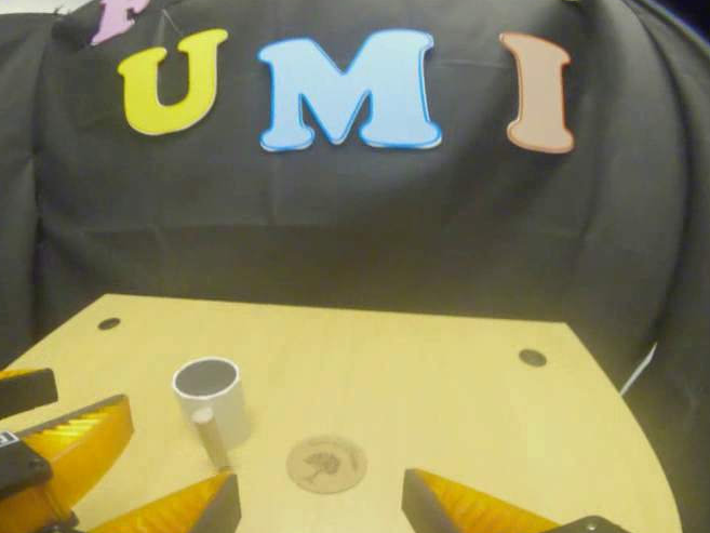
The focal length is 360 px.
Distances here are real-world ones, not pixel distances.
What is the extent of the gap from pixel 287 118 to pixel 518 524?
77.1 cm

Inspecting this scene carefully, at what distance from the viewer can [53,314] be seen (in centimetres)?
90.0

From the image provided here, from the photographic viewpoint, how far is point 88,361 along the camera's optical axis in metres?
0.472

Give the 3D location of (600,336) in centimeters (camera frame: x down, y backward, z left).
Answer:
(15.9, -67.6, -60.2)

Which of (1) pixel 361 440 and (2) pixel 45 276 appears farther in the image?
(2) pixel 45 276

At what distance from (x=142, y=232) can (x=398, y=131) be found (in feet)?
2.220

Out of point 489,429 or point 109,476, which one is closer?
point 109,476

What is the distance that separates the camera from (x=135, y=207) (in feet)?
2.511

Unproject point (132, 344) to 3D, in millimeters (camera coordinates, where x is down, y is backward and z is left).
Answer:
(154, -548, 423)

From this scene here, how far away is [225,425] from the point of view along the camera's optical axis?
0.332 m

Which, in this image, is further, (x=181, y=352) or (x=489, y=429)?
(x=181, y=352)

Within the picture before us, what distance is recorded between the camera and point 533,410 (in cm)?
42.4

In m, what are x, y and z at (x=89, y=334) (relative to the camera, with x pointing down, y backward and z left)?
(0.141, -0.567, 0.562)

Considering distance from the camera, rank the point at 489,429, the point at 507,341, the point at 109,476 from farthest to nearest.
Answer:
the point at 507,341, the point at 489,429, the point at 109,476

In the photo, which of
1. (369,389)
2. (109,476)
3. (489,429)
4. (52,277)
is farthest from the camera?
(52,277)

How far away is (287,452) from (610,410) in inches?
19.74

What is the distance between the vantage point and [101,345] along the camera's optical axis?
0.530 m

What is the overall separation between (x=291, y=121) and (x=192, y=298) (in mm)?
546

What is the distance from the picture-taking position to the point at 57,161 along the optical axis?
0.727 metres

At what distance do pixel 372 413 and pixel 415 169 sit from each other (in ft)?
1.646

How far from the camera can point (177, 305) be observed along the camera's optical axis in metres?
0.735

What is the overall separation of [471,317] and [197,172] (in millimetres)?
733

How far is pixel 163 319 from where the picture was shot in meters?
0.658
